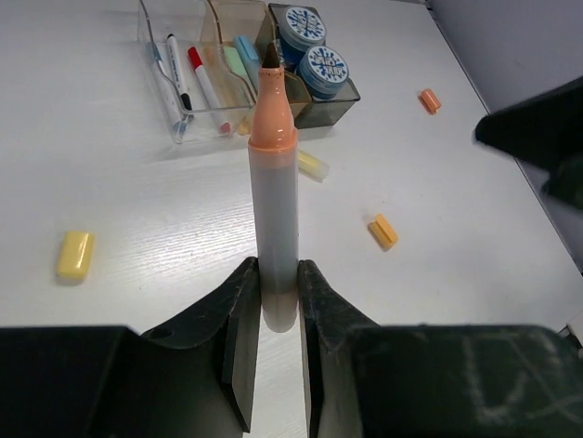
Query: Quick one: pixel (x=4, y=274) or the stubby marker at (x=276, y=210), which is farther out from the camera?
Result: pixel (x=4, y=274)
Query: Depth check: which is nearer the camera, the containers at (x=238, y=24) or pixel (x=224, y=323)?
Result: pixel (x=224, y=323)
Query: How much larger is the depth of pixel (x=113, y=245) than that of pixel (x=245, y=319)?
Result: 25.9 cm
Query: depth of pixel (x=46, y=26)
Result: 40.5 cm
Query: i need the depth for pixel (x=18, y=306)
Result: 29.3 cm
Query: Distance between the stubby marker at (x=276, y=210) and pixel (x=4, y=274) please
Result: 29.7 cm
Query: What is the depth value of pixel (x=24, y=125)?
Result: 35.2 cm
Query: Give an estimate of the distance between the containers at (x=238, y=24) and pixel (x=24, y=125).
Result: 28.1 cm
